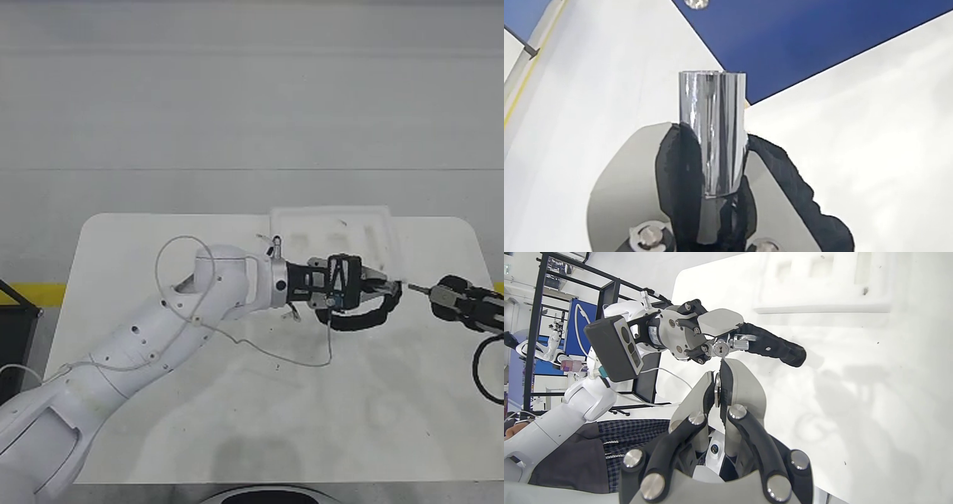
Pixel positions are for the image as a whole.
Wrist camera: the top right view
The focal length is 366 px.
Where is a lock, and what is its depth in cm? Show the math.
Location: (711, 134)
Edges: (711, 71), (714, 198)
Size in pixels = sqrt((714 - 711)^2 + (198 - 71)^2) = 127 px
True size: about 3.8 cm
Depth = focal length * true size / size in pixels = 366 * 3.8 / 127 = 11.0 cm
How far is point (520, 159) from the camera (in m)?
2.639
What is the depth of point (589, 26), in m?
3.507
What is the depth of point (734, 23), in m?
0.558
